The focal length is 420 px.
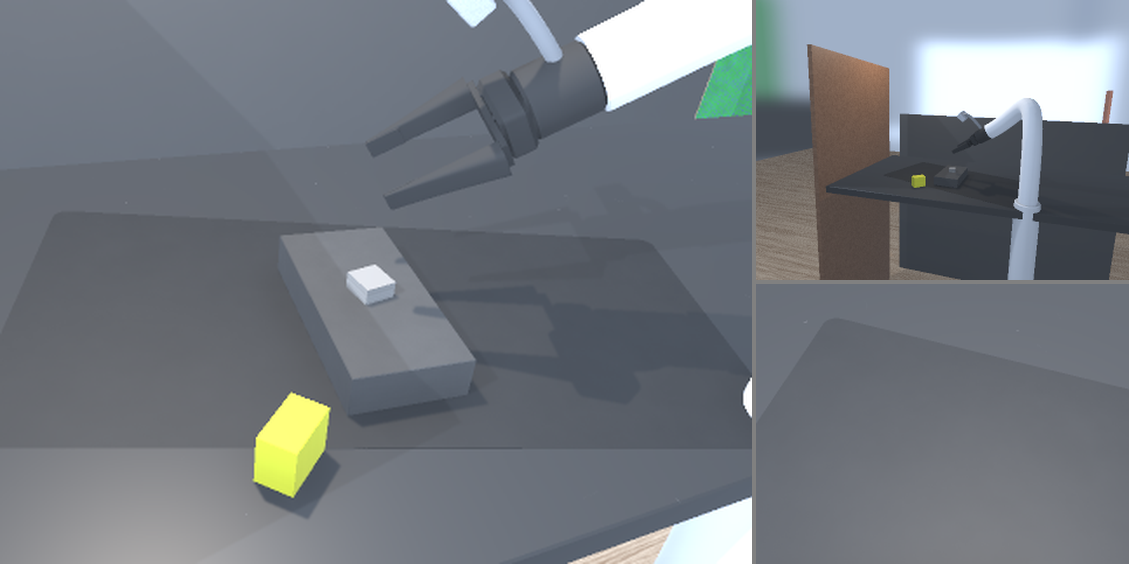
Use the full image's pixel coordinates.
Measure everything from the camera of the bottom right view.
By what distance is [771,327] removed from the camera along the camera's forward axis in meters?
0.43

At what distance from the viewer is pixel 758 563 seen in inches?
11.38

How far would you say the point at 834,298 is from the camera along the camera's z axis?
464 millimetres

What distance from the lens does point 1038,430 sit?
375 millimetres

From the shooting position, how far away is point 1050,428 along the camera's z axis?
0.38 metres

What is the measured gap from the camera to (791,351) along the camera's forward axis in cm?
41.0

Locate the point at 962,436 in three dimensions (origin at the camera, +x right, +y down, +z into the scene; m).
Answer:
(0.018, 0.011, 0.365)

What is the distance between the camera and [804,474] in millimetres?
331

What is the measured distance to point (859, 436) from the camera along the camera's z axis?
35.6cm

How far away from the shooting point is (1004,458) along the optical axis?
0.35 meters

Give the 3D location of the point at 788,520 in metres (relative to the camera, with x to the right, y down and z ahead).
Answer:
(-0.104, 0.066, 0.308)

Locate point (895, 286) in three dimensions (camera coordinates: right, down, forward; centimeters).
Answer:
(-5.0, -15.5, 48.9)
